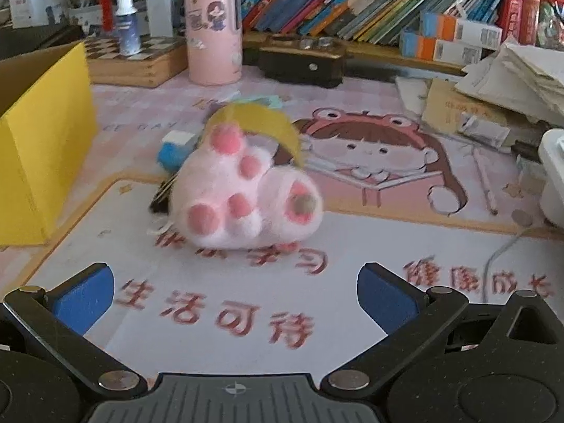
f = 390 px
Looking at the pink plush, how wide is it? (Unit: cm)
9.7 centimetres
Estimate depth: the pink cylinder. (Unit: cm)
52.3 centimetres
